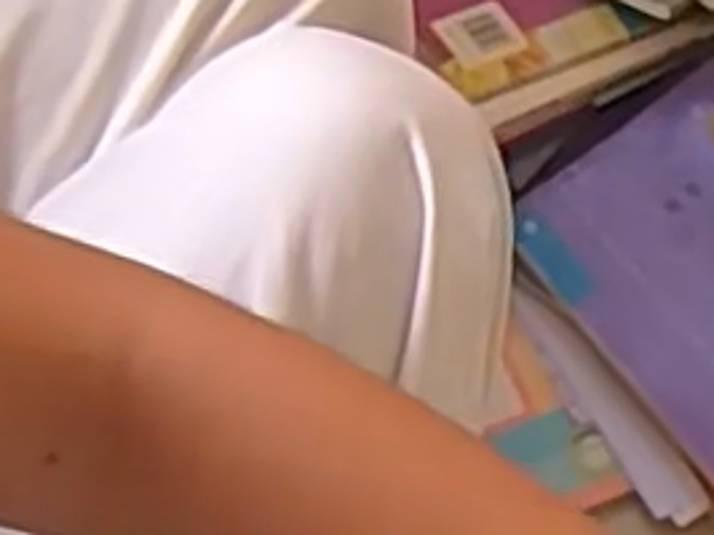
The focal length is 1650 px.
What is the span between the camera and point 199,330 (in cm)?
34.6

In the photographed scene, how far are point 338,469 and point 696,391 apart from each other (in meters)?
0.522

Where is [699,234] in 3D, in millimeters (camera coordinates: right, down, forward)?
(181, -17, 865)

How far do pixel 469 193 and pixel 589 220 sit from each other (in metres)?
0.395

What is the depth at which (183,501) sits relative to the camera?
1.125ft

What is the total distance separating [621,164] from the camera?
2.905ft

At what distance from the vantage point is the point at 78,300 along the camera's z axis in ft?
1.105

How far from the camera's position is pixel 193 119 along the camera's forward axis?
48.9cm

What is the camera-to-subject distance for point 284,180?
1.560 feet

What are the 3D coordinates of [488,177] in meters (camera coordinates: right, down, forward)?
(0.040, -0.027, 0.504)

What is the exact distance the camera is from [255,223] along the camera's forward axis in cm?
47.1

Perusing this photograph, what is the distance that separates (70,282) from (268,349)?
1.66 inches

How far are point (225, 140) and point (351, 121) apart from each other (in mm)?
36

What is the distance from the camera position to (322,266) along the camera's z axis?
466 millimetres

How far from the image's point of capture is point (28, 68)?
53.0cm

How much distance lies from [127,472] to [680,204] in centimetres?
57.9

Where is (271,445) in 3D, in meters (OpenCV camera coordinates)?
(-0.017, 0.036, 0.340)
